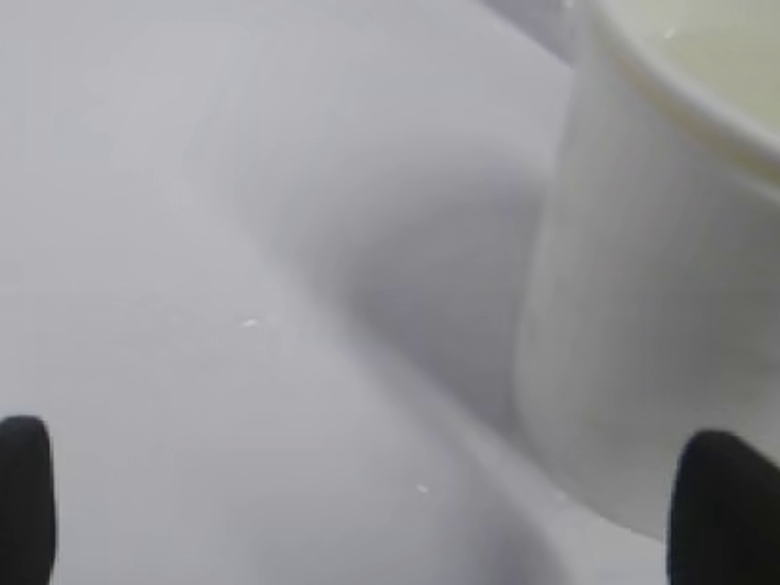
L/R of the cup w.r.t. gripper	right
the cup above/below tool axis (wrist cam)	2.9 centimeters up
